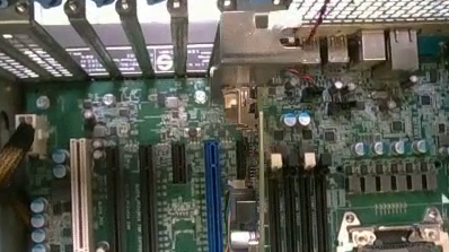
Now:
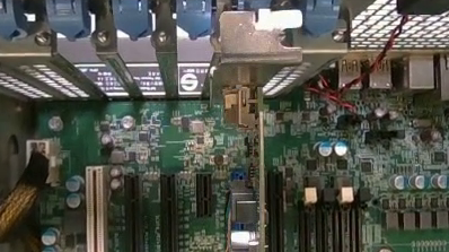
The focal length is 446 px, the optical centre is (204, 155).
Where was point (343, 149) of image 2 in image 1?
[307, 119]
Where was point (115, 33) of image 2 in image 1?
[84, 2]
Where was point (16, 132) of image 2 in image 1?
[6, 109]
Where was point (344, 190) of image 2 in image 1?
[307, 155]
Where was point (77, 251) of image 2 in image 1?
[64, 218]
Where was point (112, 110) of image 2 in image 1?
[94, 89]
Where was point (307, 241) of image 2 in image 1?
[276, 205]
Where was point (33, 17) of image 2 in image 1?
out of view
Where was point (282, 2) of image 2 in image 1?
out of view
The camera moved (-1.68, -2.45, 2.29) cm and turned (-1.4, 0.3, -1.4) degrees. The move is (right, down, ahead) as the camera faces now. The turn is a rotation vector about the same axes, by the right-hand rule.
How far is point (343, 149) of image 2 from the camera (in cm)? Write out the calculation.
Match in image 1: (307, 119)
Lens distortion: small
Without the rotation = (307, 119) rotated by (1.4, -0.3, 1.4) degrees = (306, 111)
Parallax in y = 111 - 149 = -38 px
Pixels from centre = 111 - 155 = -44 px
Depth = (focal length · move down - pixels from centre · move ahead) / parallax = (446 · (-2.45) - (-44) · 2.29) / (-38) = (-1092.7 - (-100.76)) / (-38) = -991.94 / (-38) = 26.1 cm
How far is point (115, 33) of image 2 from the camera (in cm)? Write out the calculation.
Match in image 1: (84, 2)
Lens distortion: small
Without the rotation = (84, 2) rotated by (1.4, -0.3, 1.4) degrees = (84, -13)
Parallax in y = -13 - 33 = -46 px
Pixels from centre = -13 - 155 = -168 px
Depth = (focal length · move down - pixels from centre · move ahead) / parallax = (446 · (-2.45) - (-168) · 2.29) / (-46) = (-1092.7 - (-384.72)) / (-46) = -707.98 / (-46) = 15.4 cm
